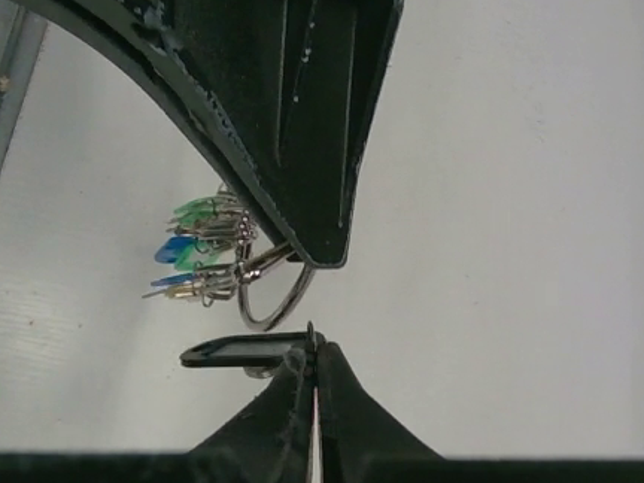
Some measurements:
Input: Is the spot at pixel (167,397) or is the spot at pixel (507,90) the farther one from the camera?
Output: spot at pixel (507,90)
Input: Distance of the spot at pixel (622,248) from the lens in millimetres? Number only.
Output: 682
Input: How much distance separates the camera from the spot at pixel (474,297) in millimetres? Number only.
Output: 554
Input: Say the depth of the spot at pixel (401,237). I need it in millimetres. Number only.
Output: 523
